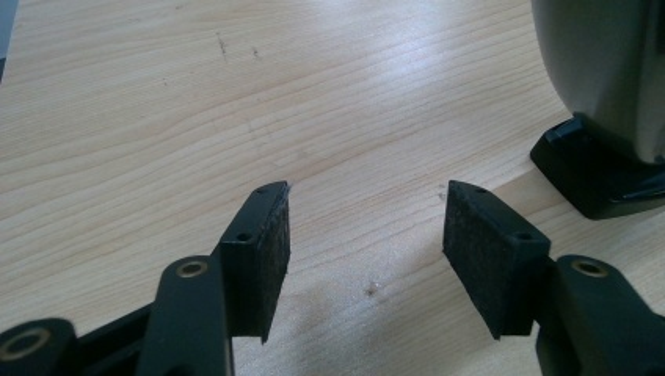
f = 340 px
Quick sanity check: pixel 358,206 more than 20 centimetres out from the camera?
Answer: Nope.
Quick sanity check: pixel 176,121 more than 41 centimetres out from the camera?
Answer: Nope.
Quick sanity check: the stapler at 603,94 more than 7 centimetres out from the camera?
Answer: Yep.
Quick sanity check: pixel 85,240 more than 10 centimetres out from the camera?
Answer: Yep.
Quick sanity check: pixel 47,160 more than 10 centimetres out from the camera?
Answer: Yep.
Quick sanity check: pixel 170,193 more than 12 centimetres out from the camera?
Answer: Yep.
